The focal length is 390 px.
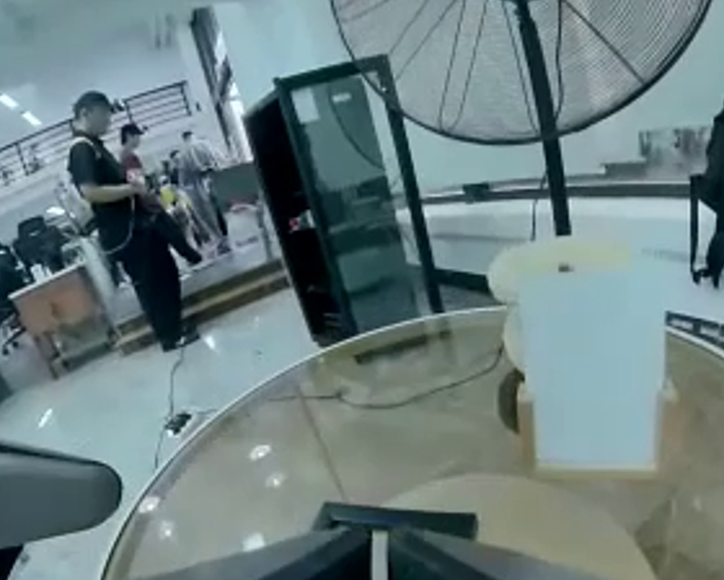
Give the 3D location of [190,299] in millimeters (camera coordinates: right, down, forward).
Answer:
(-1416, 52, 3111)

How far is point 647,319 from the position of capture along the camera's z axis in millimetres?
202

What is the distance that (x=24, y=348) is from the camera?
3.342m

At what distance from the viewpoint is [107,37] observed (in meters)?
3.397

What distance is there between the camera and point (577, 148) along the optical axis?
4.620 ft

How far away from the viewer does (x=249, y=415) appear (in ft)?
1.567

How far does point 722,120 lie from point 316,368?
47.13 inches

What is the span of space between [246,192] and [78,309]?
182.8 cm

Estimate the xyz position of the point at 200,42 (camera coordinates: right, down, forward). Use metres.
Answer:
(-1.744, -2.700, 3.837)

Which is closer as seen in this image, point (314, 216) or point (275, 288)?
point (314, 216)

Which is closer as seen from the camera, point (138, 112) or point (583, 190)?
point (583, 190)

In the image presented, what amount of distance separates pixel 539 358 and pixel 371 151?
1.298 metres

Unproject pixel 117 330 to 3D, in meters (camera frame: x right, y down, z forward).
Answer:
(-2.024, 0.285, 2.964)

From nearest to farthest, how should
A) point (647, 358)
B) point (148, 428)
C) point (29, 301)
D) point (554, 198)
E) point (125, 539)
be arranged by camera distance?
point (647, 358)
point (125, 539)
point (554, 198)
point (148, 428)
point (29, 301)

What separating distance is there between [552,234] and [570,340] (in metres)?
1.306

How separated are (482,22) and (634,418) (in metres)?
0.795

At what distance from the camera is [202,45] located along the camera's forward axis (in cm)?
385.2

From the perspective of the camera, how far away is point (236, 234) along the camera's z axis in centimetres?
352.7

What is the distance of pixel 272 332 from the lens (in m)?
2.309

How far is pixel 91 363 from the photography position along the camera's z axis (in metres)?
2.854

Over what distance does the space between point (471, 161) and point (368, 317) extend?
101.1 centimetres

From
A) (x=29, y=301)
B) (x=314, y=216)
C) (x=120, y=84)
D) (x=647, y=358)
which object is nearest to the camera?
(x=647, y=358)

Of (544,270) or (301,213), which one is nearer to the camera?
(544,270)
